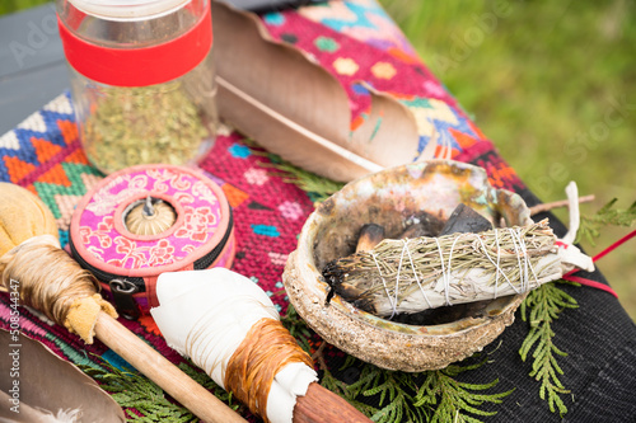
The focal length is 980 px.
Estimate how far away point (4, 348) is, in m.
0.432
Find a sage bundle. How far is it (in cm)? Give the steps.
Pixel: (445, 268)
Edge pixels: (331, 286), (560, 255)
Size in pixels = sqrt((560 - 331)^2 + (286 - 255)^2) = 231 px
Physical size ≈ 10.1 cm
Distance = focal length * physical size / size in pixels = 980 * 10.1 / 231 = 42.8 cm
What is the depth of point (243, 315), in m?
0.438
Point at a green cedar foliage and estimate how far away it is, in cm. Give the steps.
Pixel: (543, 341)
Edge pixels: (543, 285), (552, 412)
Size in pixels = sqrt((552 - 543)^2 + (412 - 285)^2) = 127 px
Physical size ≈ 6.3 cm
Distance = focal length * physical size / size in pixels = 980 * 6.3 / 127 = 48.6 cm
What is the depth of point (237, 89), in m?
0.575
